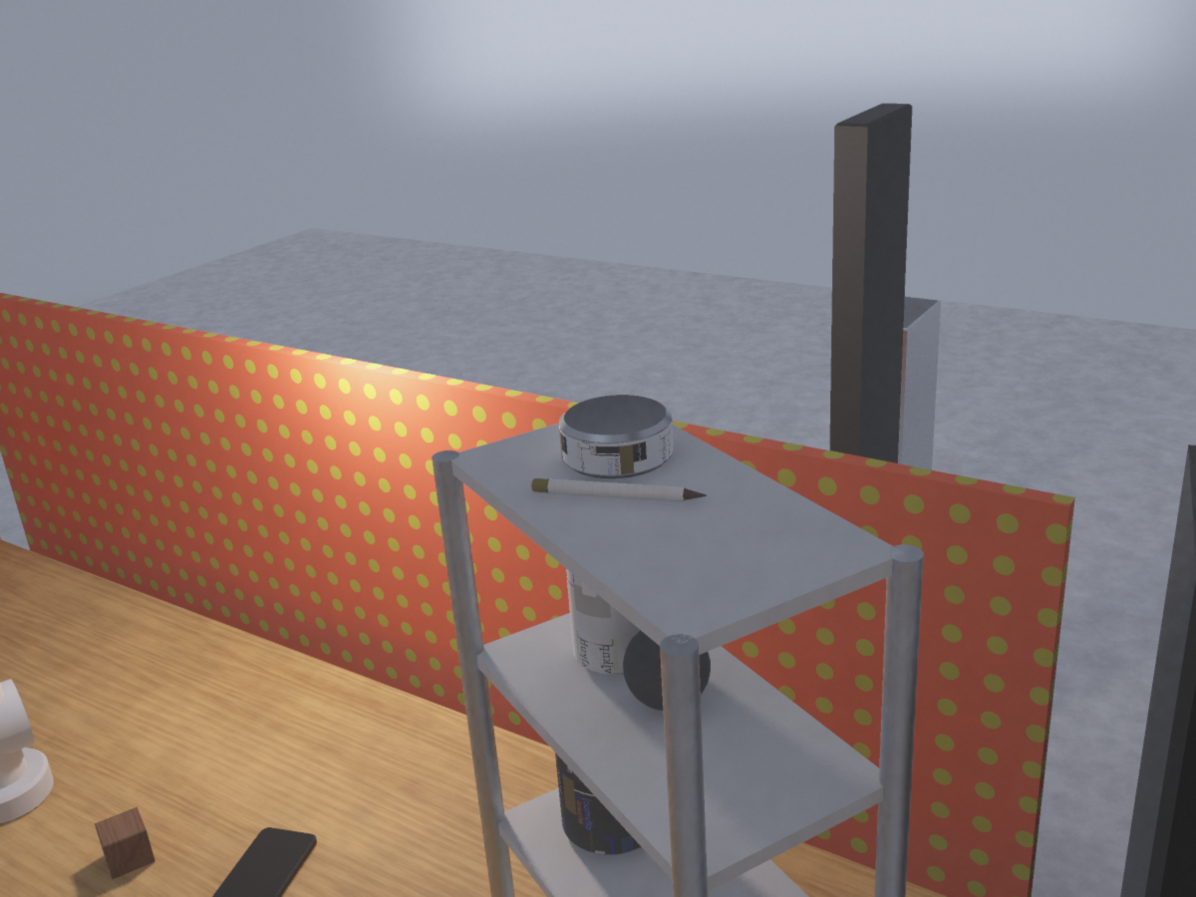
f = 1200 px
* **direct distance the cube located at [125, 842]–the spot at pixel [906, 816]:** 0.89 metres
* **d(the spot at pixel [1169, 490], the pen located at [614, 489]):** 3.16 metres
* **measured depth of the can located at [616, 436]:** 0.87 metres
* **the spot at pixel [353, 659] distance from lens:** 1.75 metres
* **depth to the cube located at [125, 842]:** 1.31 metres
